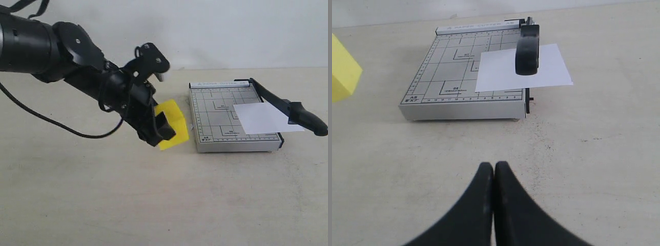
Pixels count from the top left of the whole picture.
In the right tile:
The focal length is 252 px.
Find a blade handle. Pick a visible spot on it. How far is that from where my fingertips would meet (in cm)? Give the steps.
Where the fingertips would meet: pixel (494, 178), depth ≈ 12.0 cm
Blade handle: pixel (527, 49), depth ≈ 20.0 cm
Forward = object depth - fingertip depth = 20.0 - 12.0 = 8.0 cm
Right of the fingertips ≈ 2.6 cm
Down from the fingertips ≈ -8.2 cm
Distance = √(forward² + right² + down²) = √(8.0² + 2.6² + (-8.2)²) = 11.7 cm
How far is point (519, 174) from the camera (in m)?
0.292
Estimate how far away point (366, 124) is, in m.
0.393
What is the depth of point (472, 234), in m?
0.063
